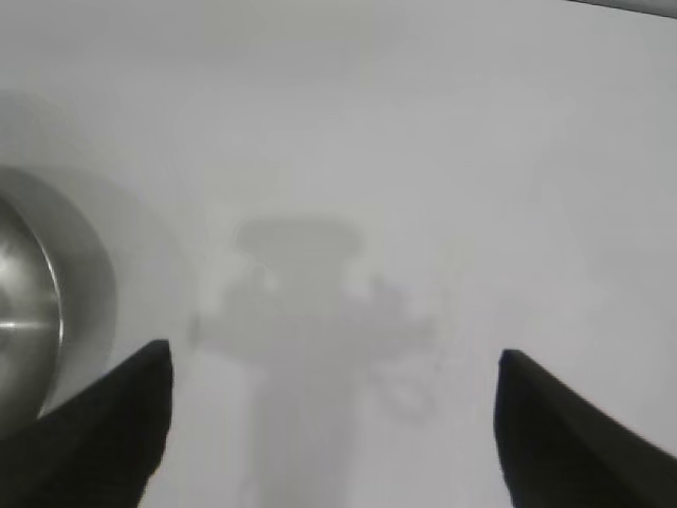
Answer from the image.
the spot at pixel <273, 196> depth (from camera): 423 mm
the spot at pixel <108, 233> camera distance: 410 mm
the spot at pixel <280, 363> distance from lens: 408 mm
the spot at pixel <308, 209> range from camera: 423 mm
camera range to the spot at pixel <314, 90>: 435 mm
the spot at pixel <273, 196> to the spot at pixel <465, 445> dist: 240 mm
the spot at pixel <465, 445> distance from lens: 412 mm
lens-to-spot at pixel <76, 69> distance: 423 mm
